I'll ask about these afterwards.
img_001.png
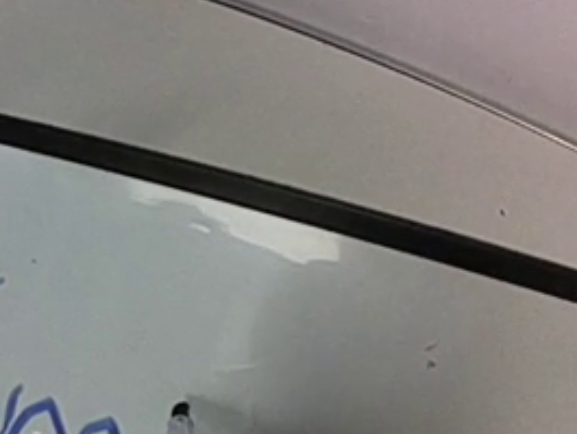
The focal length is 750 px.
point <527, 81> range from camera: 55.1 cm.
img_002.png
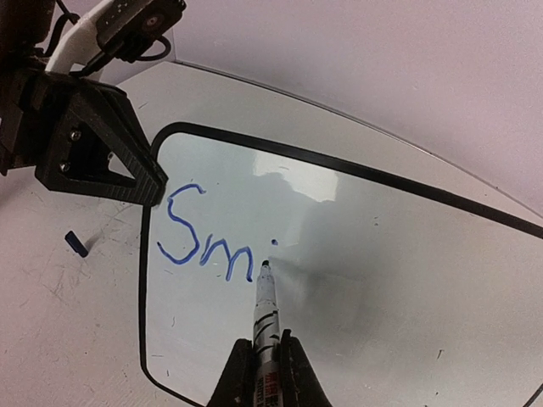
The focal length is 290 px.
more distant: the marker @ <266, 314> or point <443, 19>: Point <443, 19>.
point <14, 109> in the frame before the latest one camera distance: 45.7 cm.
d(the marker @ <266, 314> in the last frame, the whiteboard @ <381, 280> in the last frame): 6.5 cm.
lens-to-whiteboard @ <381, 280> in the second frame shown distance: 13.7 cm.
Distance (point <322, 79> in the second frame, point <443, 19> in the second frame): 26.9 cm.
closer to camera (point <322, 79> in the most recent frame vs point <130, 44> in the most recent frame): Point <130, 44> in the most recent frame.
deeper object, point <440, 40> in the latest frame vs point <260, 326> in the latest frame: Point <440, 40> in the latest frame.
